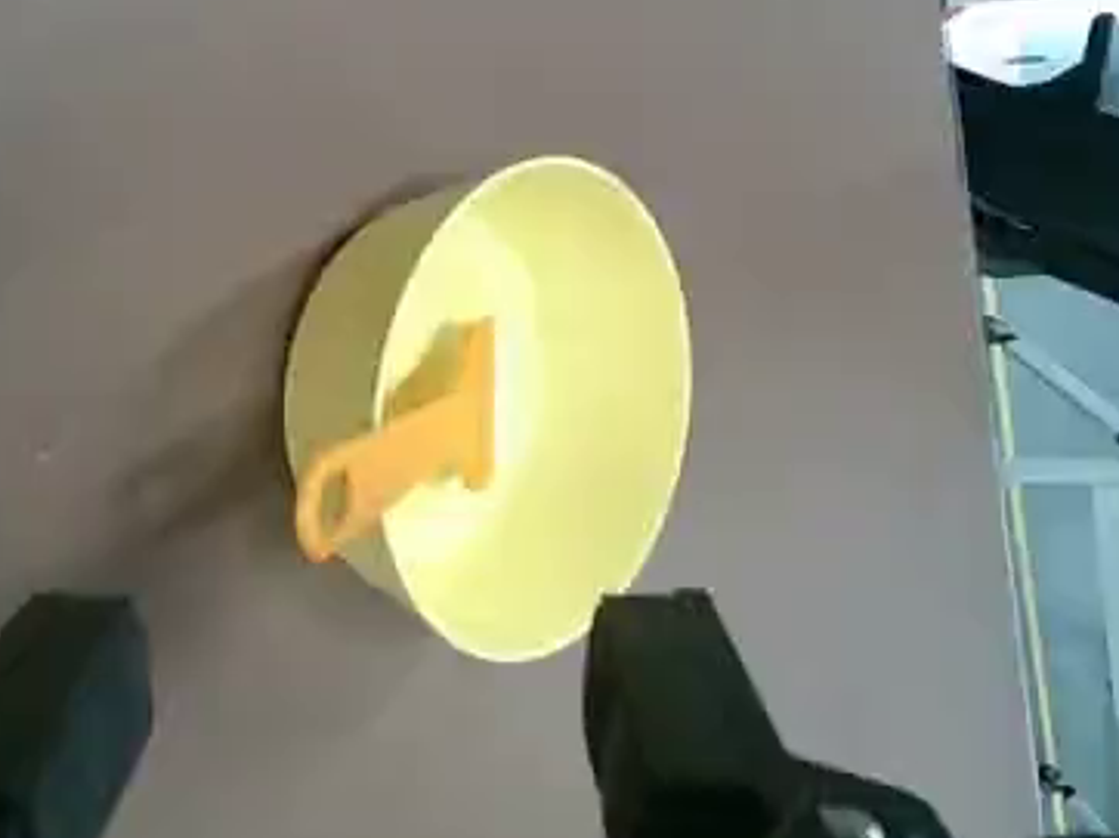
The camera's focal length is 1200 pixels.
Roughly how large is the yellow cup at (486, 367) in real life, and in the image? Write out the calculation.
True size ≈ 11.3 cm
Opposite edges: (486, 177), (486, 657)
Size in pixels = 657 - 177 = 480 px
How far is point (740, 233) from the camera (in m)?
0.434
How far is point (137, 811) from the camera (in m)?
0.255
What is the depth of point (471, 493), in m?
0.323
